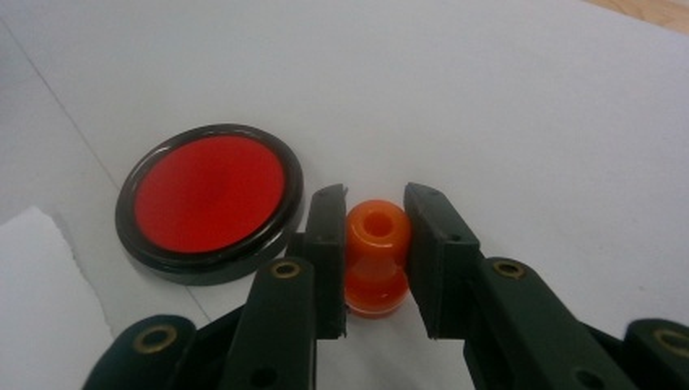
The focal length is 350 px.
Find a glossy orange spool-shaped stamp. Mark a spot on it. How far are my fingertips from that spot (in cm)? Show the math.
Where the fingertips would meet: pixel (371, 221), depth ≈ 11.2 cm
Glossy orange spool-shaped stamp: pixel (374, 257), depth ≈ 8.9 cm
Ahead = object depth - fingertip depth = 8.9 - 11.2 = -2.3 cm
Right of the fingertips ≈ -0.1 cm
Down from the fingertips ≈ 0.7 cm
Distance = √(ahead² + right² + down²) = √((-2.3)² + (-0.1)² + 0.7²) = 2.4 cm
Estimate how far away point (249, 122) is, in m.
0.170
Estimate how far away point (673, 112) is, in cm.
16.8
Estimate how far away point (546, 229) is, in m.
0.131
